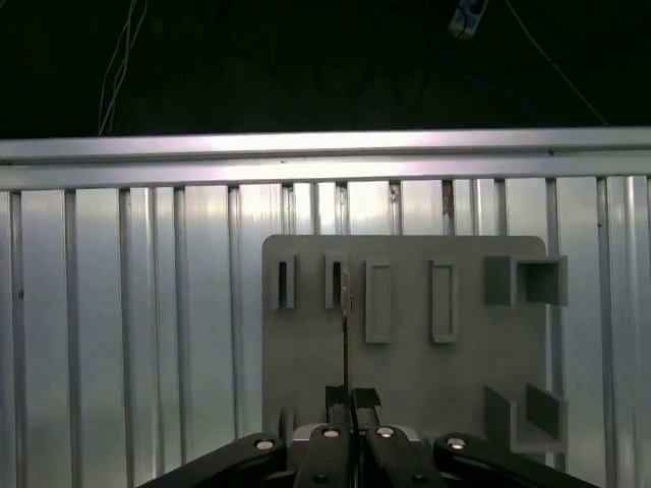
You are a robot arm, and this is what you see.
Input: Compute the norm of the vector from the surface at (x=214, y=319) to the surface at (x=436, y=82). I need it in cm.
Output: roughly 107.0 cm
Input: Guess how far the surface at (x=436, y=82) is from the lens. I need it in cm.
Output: Around 113.7 cm.
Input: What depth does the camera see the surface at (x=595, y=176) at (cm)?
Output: Its depth is about 30.4 cm.
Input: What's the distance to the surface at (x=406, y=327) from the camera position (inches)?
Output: Somewhere near 11.4 in.
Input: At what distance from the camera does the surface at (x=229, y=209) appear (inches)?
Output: Around 11.8 in.
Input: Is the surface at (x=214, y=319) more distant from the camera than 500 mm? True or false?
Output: false
